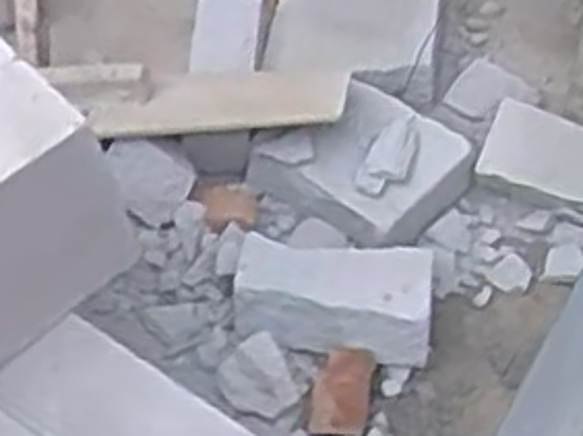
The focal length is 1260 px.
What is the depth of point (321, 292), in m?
1.21
